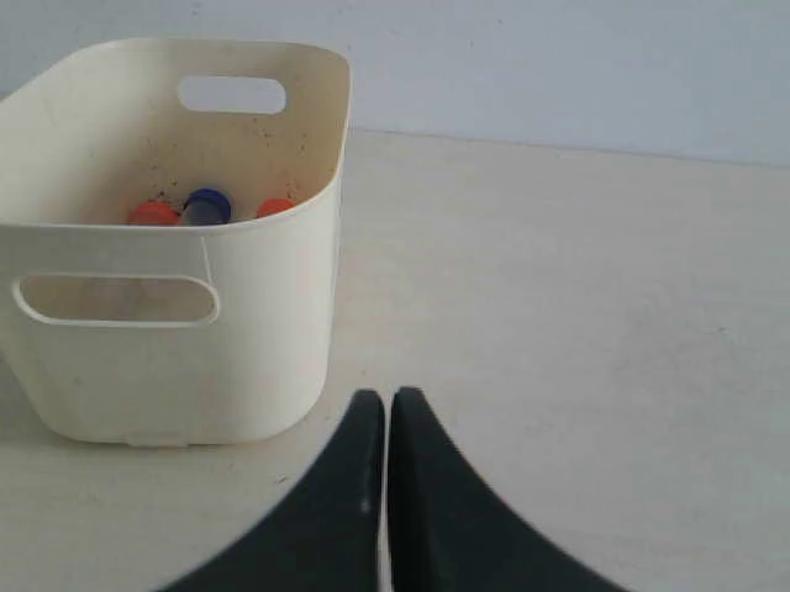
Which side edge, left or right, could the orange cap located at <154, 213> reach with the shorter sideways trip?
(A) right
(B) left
B
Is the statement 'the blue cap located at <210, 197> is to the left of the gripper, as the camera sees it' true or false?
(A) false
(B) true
B
